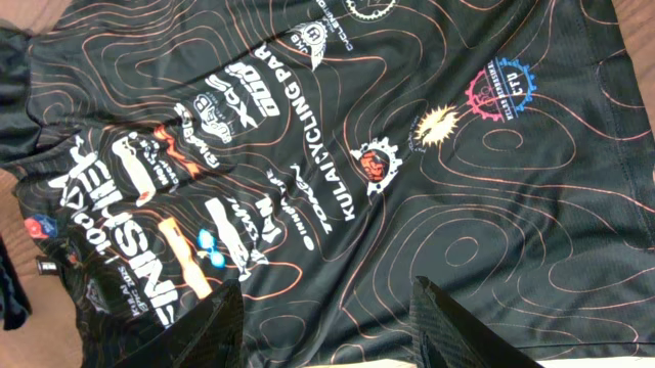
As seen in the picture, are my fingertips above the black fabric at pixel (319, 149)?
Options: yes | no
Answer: no
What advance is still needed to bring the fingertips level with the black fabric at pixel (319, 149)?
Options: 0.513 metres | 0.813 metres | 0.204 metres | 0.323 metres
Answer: 0.204 metres
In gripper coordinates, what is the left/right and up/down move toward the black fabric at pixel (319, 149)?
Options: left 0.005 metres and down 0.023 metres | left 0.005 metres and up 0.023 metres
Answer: left 0.005 metres and down 0.023 metres
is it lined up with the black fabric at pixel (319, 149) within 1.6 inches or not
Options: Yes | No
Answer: Yes
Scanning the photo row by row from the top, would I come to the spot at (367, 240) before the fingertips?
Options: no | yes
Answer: yes
